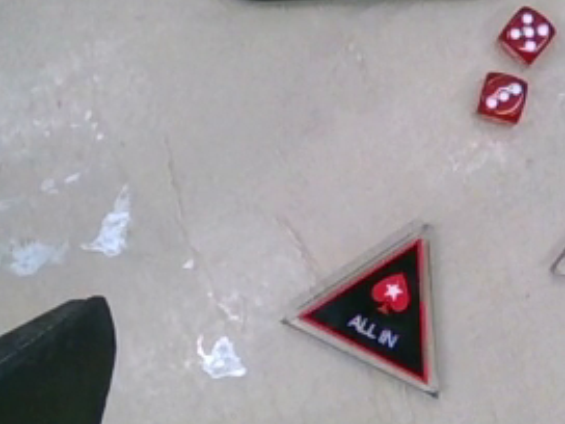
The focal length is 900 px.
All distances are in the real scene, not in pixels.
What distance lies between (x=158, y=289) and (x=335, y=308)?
74mm

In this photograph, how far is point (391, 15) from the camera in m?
0.366

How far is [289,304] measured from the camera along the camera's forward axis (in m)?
0.374

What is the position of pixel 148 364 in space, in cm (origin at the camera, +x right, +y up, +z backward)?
(-5.3, -6.2, -38.3)

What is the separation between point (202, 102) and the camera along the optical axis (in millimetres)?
378

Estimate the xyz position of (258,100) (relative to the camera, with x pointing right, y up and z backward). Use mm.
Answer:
(-9, 46, -375)

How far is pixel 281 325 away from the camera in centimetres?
37.4

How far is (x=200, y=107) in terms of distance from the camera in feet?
1.242

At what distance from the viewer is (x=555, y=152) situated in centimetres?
35.6

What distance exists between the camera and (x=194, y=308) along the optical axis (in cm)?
38.0

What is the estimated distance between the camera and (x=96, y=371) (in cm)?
14.5

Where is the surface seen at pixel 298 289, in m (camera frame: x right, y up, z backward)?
(0.008, -0.032, -0.373)

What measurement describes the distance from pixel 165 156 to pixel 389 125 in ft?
0.308

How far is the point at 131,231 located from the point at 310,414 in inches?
4.15

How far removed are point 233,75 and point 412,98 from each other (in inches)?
2.94

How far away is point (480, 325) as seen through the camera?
362mm
